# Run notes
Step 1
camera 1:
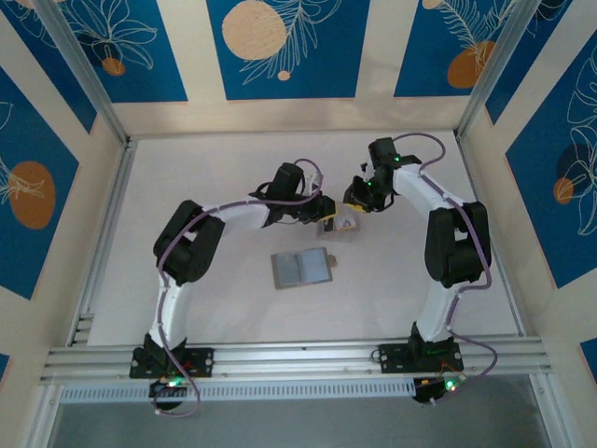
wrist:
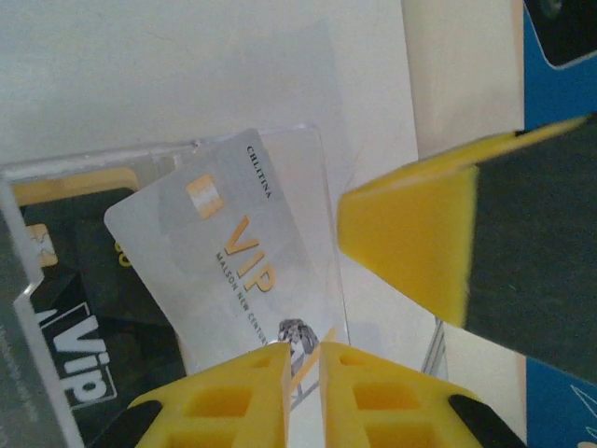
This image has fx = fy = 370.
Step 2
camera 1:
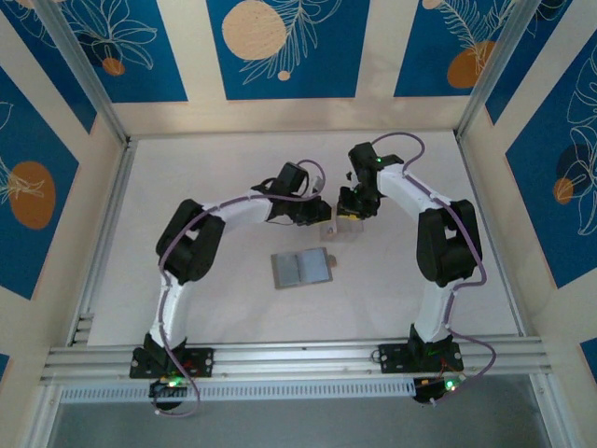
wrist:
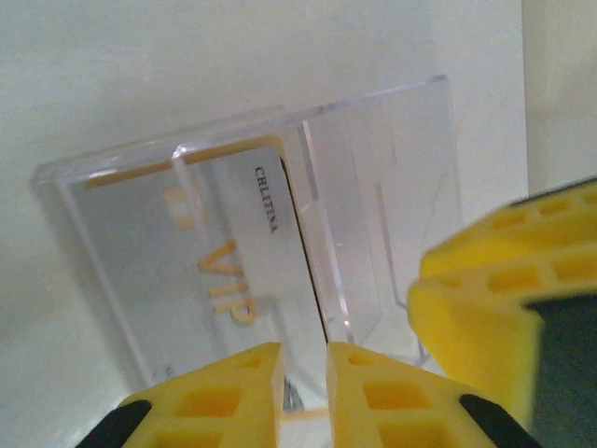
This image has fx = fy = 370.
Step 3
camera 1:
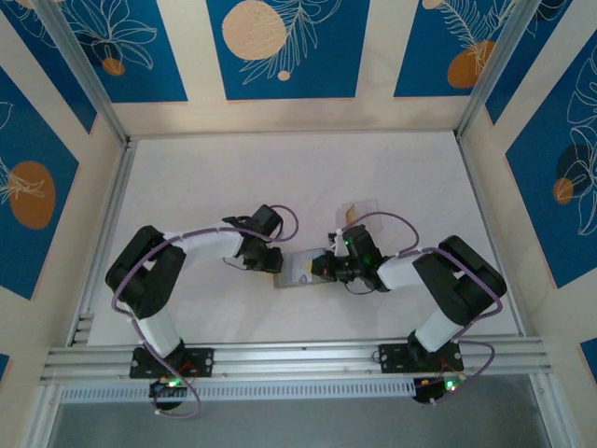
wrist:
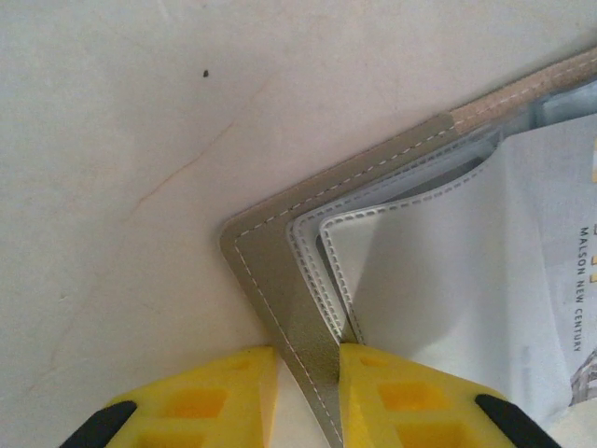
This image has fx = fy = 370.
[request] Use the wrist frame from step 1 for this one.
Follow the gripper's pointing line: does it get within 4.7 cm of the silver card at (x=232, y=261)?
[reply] Yep
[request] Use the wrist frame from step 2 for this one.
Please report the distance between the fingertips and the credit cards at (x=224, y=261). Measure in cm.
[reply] 5.8
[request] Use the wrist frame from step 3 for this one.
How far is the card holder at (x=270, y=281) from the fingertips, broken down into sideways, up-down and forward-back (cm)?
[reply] left: 0.8 / up: 2.6 / back: 0.2
